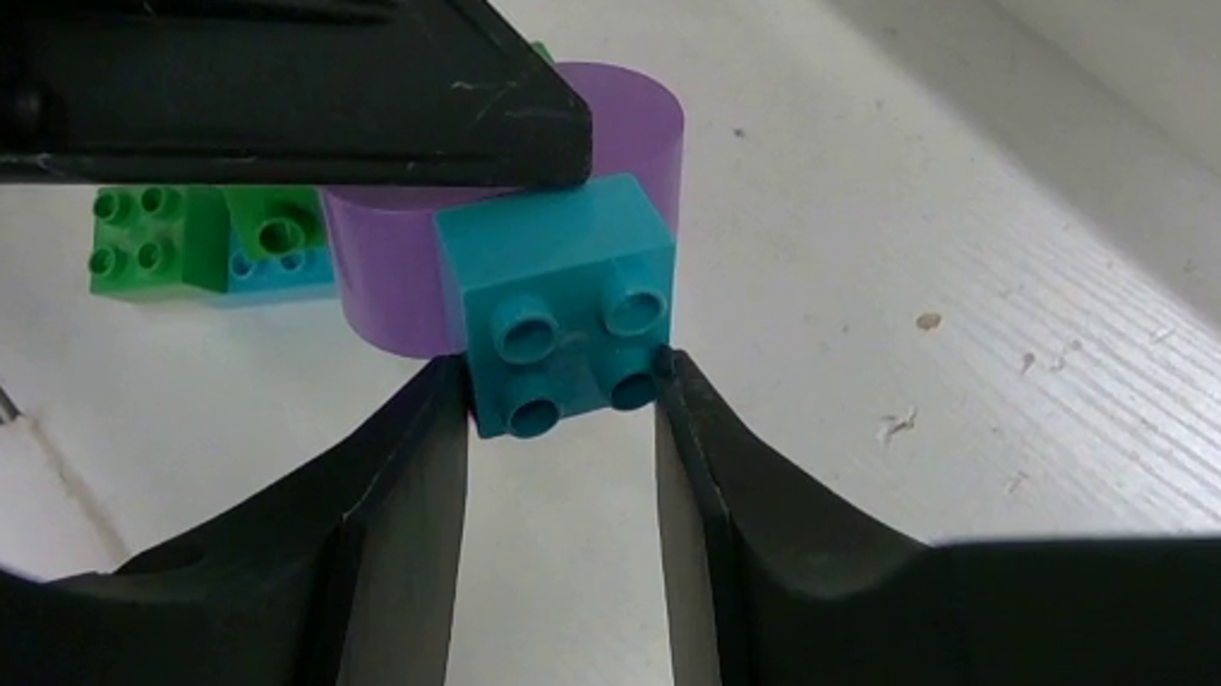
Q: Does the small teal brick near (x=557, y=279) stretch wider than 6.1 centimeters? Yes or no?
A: No.
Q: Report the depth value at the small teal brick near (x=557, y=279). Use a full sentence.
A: The small teal brick near (x=557, y=279) is at a depth of 12.8 centimeters.
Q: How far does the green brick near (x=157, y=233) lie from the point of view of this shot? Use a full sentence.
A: Seen from the camera, the green brick near (x=157, y=233) lies at a depth of 26.1 centimeters.
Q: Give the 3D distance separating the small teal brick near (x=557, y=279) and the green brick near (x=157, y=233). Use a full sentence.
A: In the real scene, the small teal brick near (x=557, y=279) and the green brick near (x=157, y=233) are separated by 17.7 centimeters, point to point.
